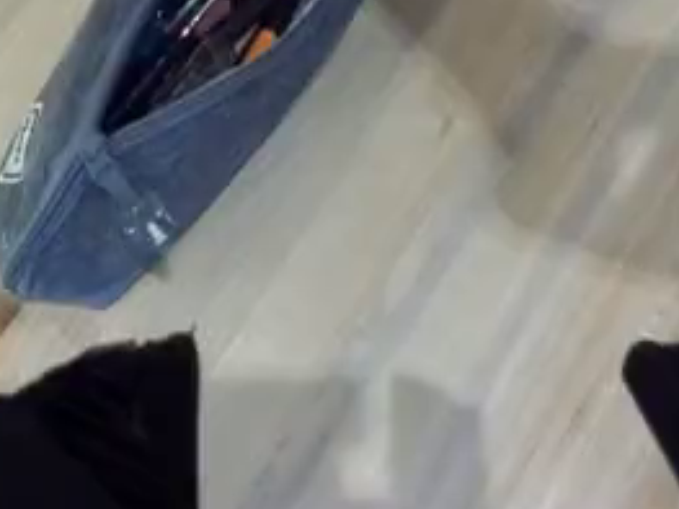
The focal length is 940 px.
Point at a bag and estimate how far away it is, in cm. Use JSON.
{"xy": [96, 200], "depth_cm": 37.6}
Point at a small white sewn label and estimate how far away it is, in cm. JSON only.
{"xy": [11, 174], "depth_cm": 41.5}
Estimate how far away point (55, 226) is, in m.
0.377
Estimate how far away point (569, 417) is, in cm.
45.2
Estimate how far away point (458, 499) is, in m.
0.442
